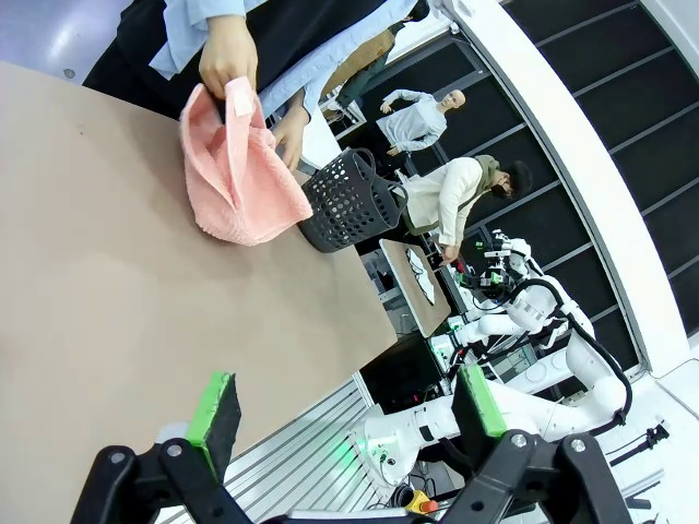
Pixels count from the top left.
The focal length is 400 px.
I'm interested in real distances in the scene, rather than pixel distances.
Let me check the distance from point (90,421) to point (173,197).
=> Around 0.39 meters, point to point.
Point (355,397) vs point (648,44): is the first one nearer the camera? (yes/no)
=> yes
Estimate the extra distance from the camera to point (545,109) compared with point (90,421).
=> By about 3.88 meters.
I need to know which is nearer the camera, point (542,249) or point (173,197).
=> Point (173,197), it seems.
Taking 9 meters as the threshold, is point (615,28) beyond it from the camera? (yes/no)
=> no
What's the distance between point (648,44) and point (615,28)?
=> Roughly 0.50 meters in a straight line.
